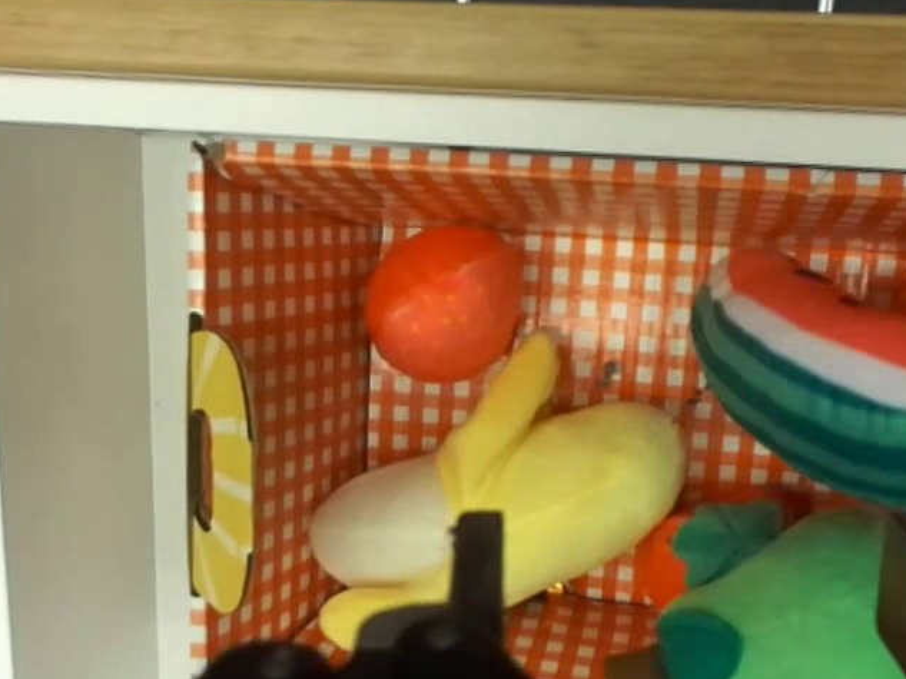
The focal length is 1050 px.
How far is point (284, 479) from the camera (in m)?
0.34
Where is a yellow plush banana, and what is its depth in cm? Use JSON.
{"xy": [588, 489], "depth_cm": 33.2}
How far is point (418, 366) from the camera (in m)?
0.34
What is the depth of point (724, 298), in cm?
30.7
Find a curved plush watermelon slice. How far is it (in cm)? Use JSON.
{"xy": [903, 397], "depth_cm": 26.4}
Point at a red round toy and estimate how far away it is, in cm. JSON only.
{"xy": [441, 302], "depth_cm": 32.7}
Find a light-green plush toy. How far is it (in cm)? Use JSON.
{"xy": [790, 648], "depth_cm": 27.7}
